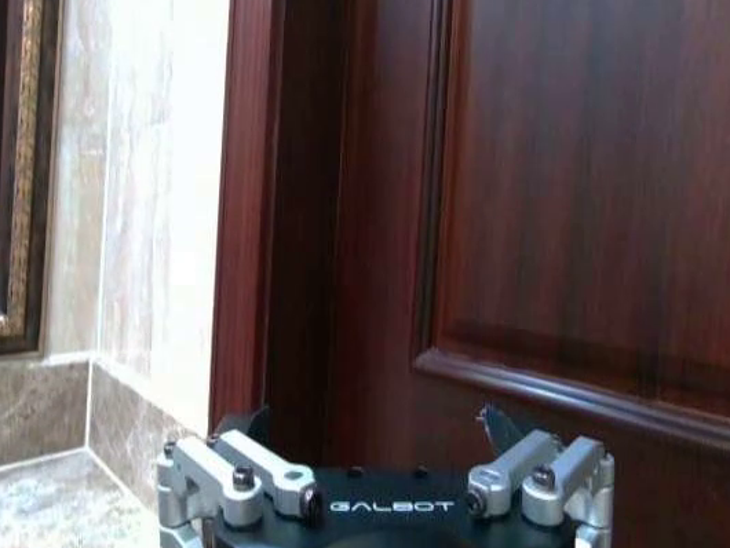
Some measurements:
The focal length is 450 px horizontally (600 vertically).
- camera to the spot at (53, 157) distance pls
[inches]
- I'd say 27.2 inches.
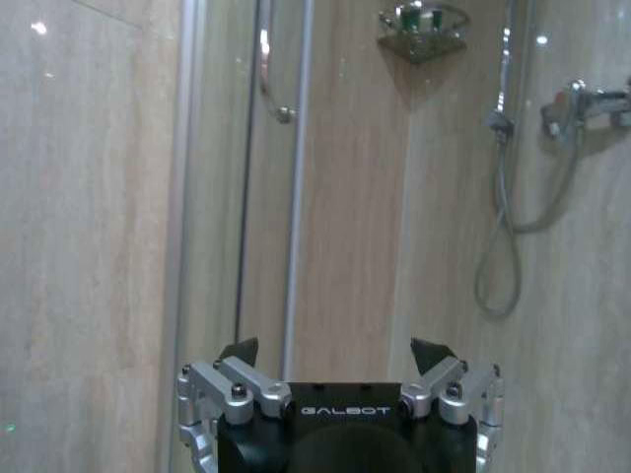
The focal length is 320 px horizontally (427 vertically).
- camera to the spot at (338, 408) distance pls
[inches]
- I'd say 5.2 inches.
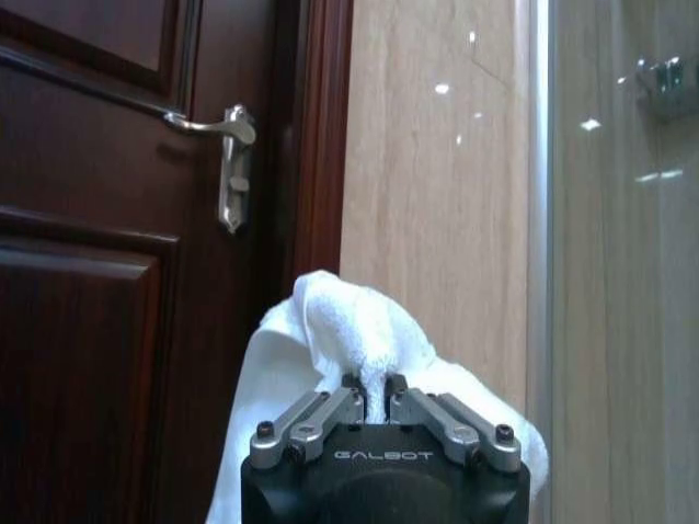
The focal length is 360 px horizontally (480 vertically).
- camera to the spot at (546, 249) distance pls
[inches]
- I'd say 31.0 inches.
